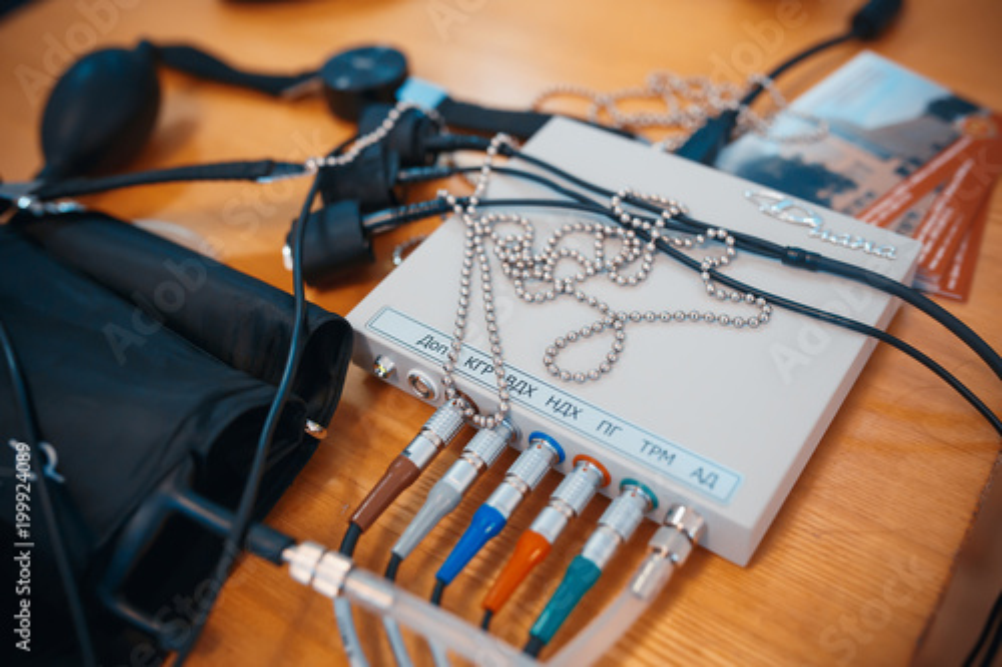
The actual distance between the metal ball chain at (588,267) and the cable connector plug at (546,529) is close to 93 millimeters.
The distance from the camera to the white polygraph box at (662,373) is 290 millimeters.
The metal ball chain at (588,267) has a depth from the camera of 321 millimeters.
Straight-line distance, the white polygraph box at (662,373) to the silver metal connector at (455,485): 69 millimeters.
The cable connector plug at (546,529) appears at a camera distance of 268 millimeters.
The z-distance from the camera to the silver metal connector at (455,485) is 275 millimeters.
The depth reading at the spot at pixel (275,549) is 256 millimeters.
